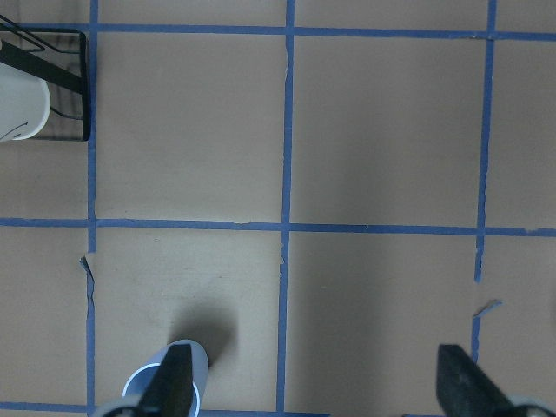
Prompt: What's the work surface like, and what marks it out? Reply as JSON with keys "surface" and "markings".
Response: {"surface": "flat beige or tan surface", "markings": "grid of blue tape lines"}

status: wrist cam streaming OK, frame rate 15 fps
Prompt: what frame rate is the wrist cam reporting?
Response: 15 fps

Prompt: Compute the norm of the vector from the spot at pixel x=55, y=218 to the cup at x=199, y=367. Answer in centimeters. Number only.
Response: 25.7

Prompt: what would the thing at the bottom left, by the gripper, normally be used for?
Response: holding drinks

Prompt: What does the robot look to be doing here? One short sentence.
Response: It seems to be picking up or placing a cup on a taped grid.

